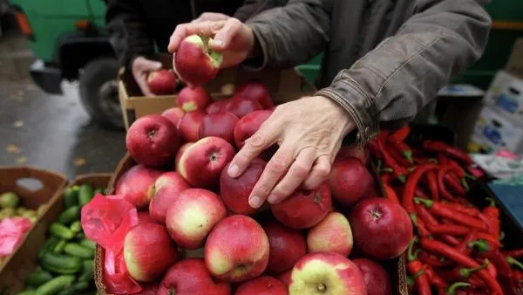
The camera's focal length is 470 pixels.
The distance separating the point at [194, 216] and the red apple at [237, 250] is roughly 0.062 m.
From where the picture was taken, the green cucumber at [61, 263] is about 0.788 m away.
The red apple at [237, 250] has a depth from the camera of 0.473 m.
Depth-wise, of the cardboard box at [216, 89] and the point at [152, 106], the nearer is the point at [152, 106].
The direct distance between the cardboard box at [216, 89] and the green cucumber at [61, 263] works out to 0.413 m.
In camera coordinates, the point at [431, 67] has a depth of 0.561 m.
